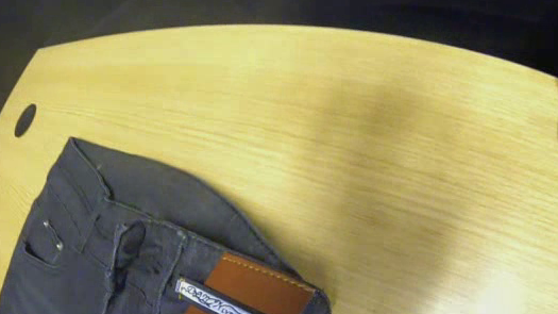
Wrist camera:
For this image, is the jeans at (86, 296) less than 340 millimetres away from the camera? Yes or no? Yes
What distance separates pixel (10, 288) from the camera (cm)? 22.8 centimetres
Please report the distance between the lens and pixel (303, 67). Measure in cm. 24.0 centimetres
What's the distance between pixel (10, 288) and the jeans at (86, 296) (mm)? 134 millimetres
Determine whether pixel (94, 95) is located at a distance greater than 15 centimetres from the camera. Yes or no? Yes
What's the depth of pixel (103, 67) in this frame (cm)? 34.6 centimetres
